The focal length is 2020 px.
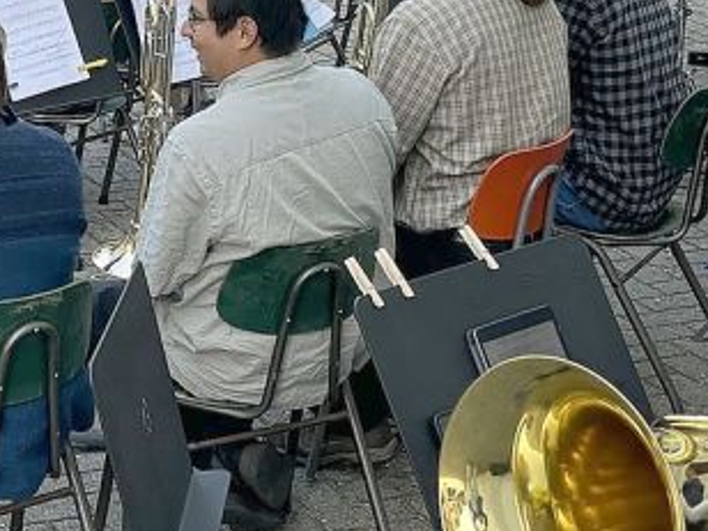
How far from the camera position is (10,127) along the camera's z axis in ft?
13.0

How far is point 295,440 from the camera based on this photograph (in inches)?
209

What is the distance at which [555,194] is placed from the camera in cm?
520

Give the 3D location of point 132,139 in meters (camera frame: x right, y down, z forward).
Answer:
(-0.79, -0.45, 7.15)

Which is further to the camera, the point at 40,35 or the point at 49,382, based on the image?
the point at 40,35

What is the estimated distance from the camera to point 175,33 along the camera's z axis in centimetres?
587

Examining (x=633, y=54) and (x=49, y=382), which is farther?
(x=633, y=54)

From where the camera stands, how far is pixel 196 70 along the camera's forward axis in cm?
640

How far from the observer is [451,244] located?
5122 millimetres

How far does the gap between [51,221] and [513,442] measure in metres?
1.46

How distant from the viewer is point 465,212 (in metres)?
5.01

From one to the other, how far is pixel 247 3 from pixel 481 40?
2.58 ft

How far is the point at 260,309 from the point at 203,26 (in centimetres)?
63

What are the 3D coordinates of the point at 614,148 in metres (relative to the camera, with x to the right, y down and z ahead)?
(0.69, -0.31, 5.47)

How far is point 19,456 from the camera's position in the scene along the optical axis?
4.08 meters

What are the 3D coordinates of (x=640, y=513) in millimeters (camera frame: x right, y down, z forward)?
(384, 335, 2817)

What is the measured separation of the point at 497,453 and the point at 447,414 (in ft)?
0.70

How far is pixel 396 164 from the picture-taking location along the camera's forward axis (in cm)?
485

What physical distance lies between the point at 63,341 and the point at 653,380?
7.83ft

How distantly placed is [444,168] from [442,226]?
14 centimetres

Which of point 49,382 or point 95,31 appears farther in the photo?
point 95,31
